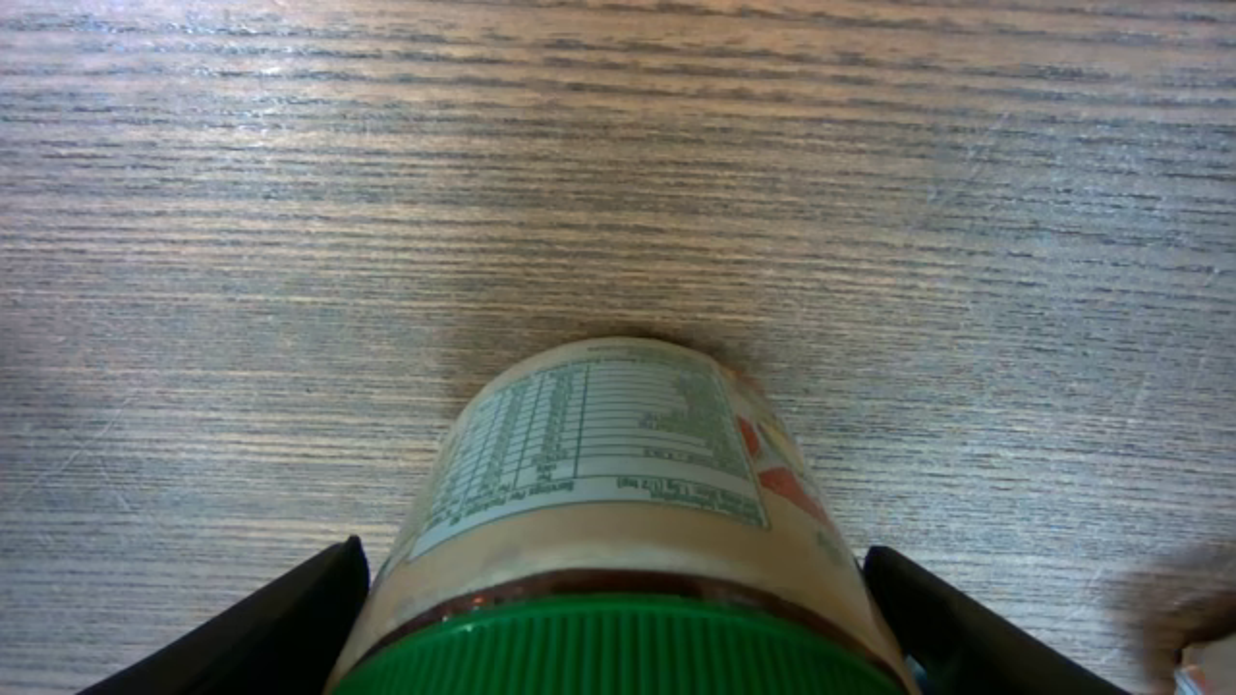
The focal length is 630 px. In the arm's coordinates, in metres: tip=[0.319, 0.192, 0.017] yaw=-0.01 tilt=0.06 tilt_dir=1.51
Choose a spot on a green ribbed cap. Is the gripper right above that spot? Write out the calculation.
Green ribbed cap: pixel (603, 643)
Going straight down, the gripper lands at: (611, 474)
Offset right in the picture ≈ -0.001 m
Offset up in the picture ≈ 0.023 m (measured in the arm's xy plane; from this camera angle, the point appears below the landing spot)
Picture right, in the arm's axes = (cos(yaw), sin(yaw)) = (cos(-0.01), sin(-0.01)) = (1.000, -0.010)
Picture up, in the arm's axes = (-sin(yaw), cos(yaw)) = (0.010, 1.000)
Move = offset right × picture right + offset up × picture up = -0.001 × (1.000, -0.010) + 0.023 × (0.010, 1.000) = (-0.001, 0.023) m
Target = tip + move = (0.319, 0.192) + (-0.001, 0.023) = (0.318, 0.215) m
Distance to move = √((-0.001)² + 0.023²) = 0.023 m
Lined up (within 0.02 m)? 0.023 ≥ 0.02, so no
